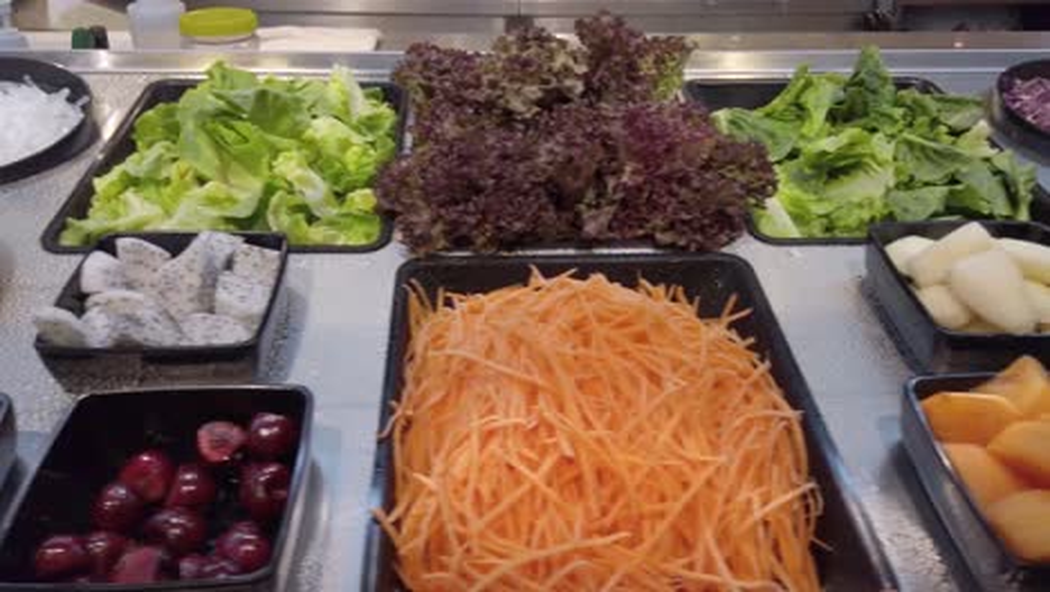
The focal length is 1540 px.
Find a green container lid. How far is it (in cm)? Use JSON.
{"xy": [218, 23], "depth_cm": 170.2}
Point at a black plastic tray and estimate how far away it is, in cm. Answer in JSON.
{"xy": [126, 151], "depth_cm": 146.4}
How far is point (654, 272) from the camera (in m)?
1.297
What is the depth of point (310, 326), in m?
1.232
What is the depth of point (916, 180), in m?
1.432
